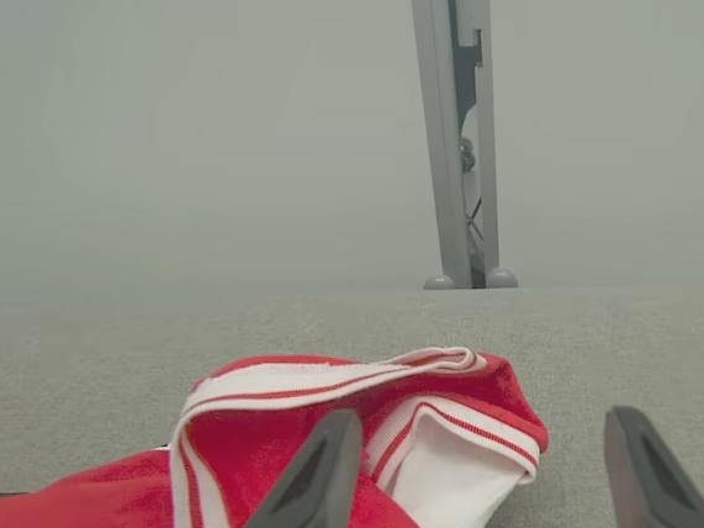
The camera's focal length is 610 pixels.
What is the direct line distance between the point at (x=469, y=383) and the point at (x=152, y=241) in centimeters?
66.1 centimeters

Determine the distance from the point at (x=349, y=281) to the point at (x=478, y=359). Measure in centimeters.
57.3 centimeters

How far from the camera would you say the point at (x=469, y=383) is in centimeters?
21.2 centimeters

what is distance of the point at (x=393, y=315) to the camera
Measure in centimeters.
42.1 centimeters

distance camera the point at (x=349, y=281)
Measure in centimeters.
78.1 centimeters

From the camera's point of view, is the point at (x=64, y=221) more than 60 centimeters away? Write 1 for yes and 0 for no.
1

